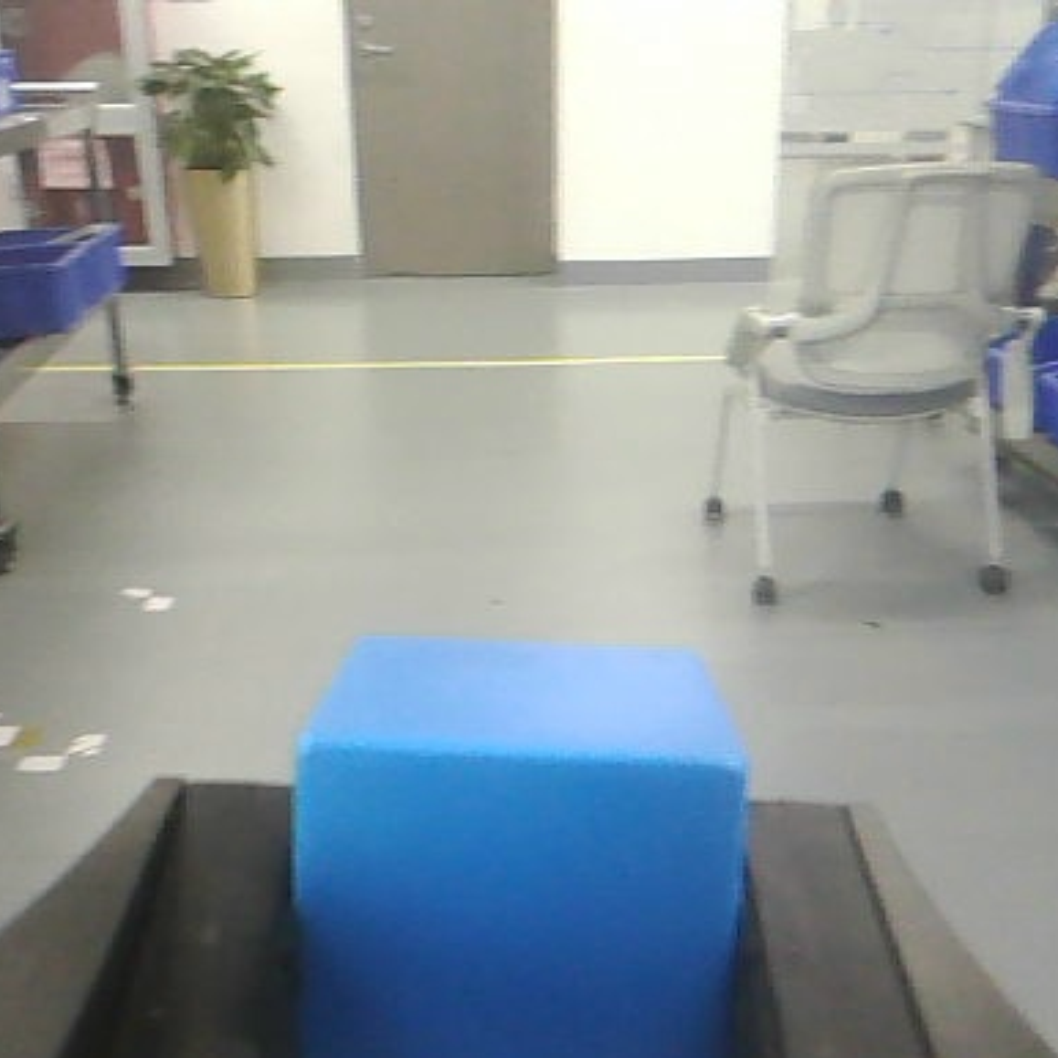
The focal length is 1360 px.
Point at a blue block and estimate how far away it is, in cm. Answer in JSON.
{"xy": [522, 809], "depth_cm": 9.5}
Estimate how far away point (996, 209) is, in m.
2.432
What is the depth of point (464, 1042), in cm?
10.1
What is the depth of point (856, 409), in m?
2.628
